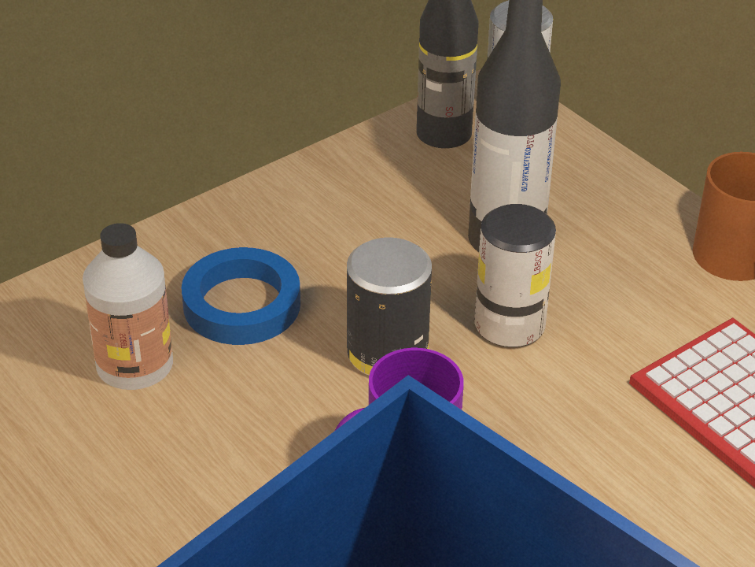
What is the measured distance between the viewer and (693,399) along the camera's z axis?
4.490ft

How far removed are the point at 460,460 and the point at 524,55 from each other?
45.2 cm

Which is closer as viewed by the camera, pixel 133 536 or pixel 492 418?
pixel 133 536

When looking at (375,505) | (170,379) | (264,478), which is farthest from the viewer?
(170,379)

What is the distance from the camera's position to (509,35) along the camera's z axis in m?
1.395

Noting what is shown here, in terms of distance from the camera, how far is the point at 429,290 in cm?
136.9

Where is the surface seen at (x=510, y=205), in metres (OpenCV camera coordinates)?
(0.119, -0.069, 1.401)

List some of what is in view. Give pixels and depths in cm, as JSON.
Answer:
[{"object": "bottle", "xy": [127, 312], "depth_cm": 133.4}, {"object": "can", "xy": [513, 275], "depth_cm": 137.7}]

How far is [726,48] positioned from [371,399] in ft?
6.648

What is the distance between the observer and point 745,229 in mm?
1471

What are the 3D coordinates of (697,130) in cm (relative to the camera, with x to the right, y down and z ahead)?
(58.5, -27.9, 286.4)

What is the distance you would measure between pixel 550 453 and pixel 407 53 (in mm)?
1805

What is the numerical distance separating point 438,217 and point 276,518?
0.602 metres

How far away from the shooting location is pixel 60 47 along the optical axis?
3.048 m

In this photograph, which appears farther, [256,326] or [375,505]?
[256,326]

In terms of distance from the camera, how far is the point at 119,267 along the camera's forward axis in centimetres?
132.3

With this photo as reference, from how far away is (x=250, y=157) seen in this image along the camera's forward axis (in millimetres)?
2788

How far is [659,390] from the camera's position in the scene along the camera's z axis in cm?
138.0
